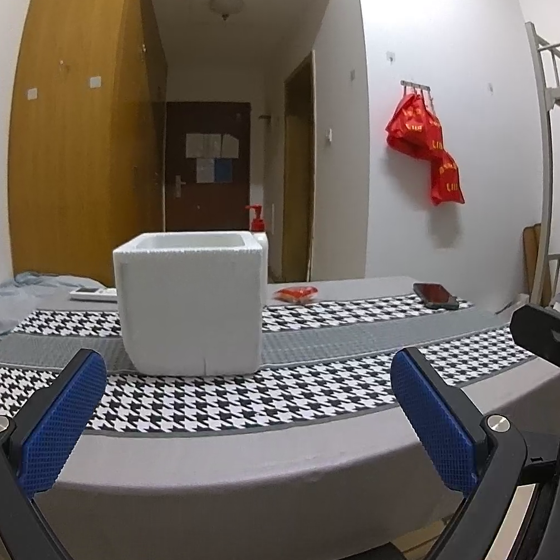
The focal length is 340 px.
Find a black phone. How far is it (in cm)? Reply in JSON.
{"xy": [435, 295], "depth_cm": 68.3}
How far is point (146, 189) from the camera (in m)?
2.743
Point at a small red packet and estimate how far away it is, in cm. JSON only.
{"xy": [299, 295], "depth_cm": 69.7}
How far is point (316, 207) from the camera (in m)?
2.415
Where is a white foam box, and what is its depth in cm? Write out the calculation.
Location: (187, 288)
Opposite edges: (118, 305), (260, 302)
Apparent span = sqrt((260 - 118)^2 + (305 - 302)^2) = 142 px
Physical span: about 17.0 cm
Depth = focal length * physical span / apparent span = 340 * 17.0 / 142 = 40.7 cm
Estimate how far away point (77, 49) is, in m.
1.394
